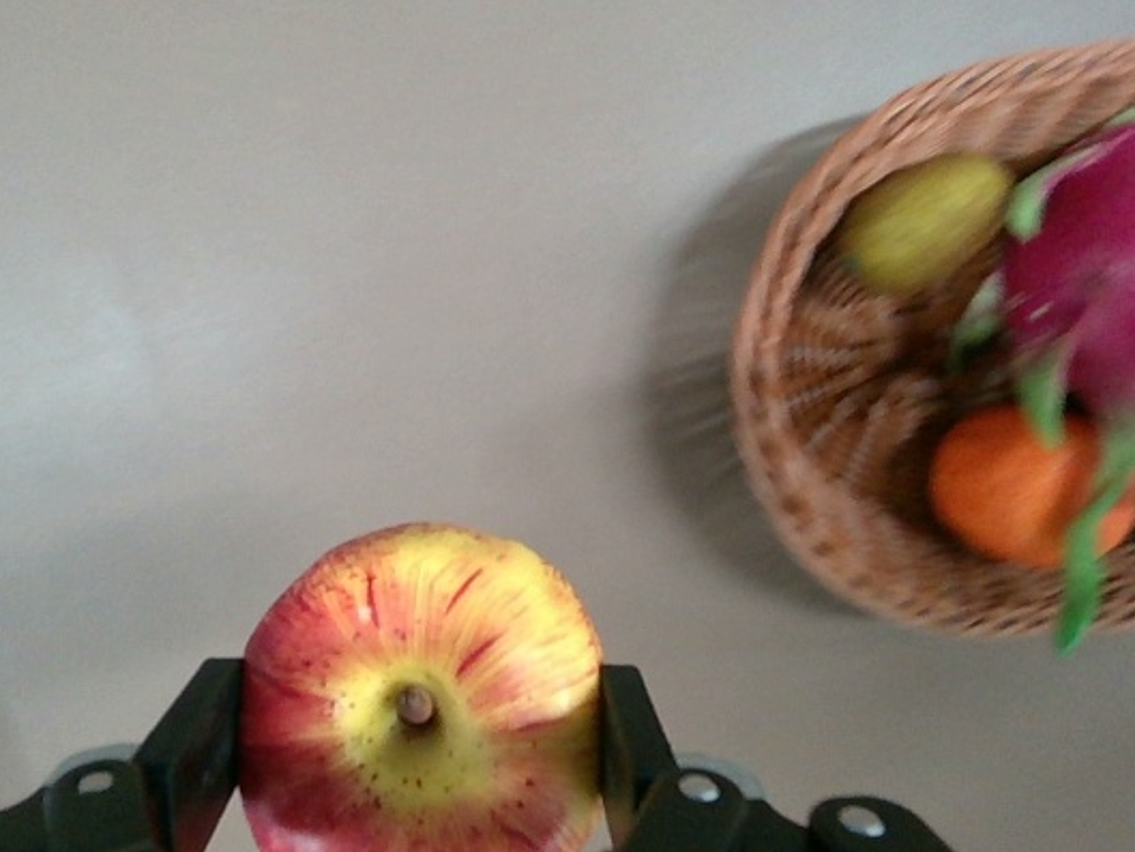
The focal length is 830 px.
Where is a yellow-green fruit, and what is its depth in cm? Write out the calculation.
Position in the image: (910, 228)
Edge pixels: (899, 171), (960, 264)
Size in the image = √((960 − 899)² + (264 − 171)²) = 111 px
Physical size ≈ 4.6 cm
Depth = focal length × physical size ÷ size in the image = 830 × 4.6 ÷ 111 = 34.4 cm
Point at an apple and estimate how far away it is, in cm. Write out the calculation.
Position in the image: (419, 689)
Edge pixels: (241, 722), (597, 722)
Size in the image = 597 − 241 = 356 px
Physical size ≈ 6.0 cm
Depth = focal length × physical size ÷ size in the image = 830 × 6.0 ÷ 356 = 14.0 cm
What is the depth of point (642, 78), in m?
0.385
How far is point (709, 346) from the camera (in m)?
0.403
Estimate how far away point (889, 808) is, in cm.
10.4
